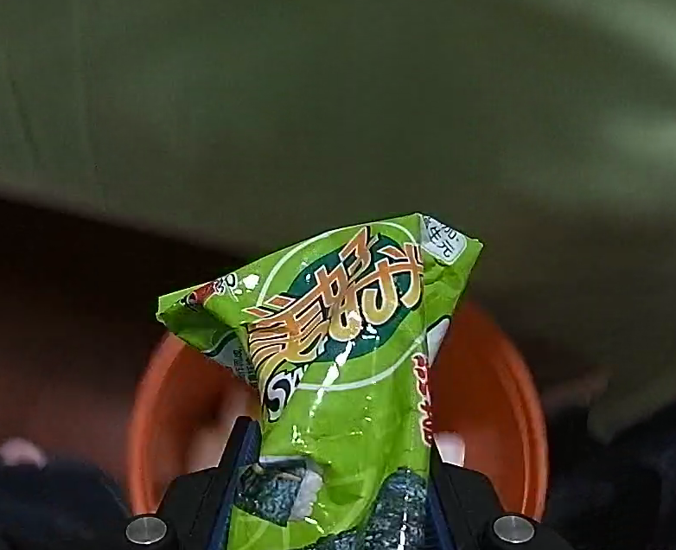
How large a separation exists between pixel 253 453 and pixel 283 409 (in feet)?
0.033

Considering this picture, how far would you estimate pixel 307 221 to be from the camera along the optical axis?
0.909 ft

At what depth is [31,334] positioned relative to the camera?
501 millimetres

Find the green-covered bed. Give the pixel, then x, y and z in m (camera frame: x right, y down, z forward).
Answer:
(243,2), at (-0.033, -0.097, 0.169)

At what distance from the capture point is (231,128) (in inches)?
8.87

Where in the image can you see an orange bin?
(174, 425)

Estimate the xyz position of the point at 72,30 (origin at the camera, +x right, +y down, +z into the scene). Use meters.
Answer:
(-0.109, -0.103, 0.184)

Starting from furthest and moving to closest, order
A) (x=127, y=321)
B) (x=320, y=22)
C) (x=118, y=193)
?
1. (x=127, y=321)
2. (x=118, y=193)
3. (x=320, y=22)

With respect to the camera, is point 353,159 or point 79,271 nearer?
point 353,159

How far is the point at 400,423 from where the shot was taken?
0.087 m

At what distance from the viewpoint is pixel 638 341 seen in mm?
312

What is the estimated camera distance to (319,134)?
220 mm

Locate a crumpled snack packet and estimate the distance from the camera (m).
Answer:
(338, 434), 0.085 m

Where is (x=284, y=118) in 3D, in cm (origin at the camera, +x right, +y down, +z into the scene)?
(-2.2, -6.5, 21.5)

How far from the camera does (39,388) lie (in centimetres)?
48.1

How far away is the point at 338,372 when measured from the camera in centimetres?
9.2

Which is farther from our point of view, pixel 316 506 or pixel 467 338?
pixel 467 338

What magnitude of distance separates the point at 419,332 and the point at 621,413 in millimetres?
337

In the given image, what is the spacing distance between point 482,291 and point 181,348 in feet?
0.564

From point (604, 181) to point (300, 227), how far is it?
15.5 cm
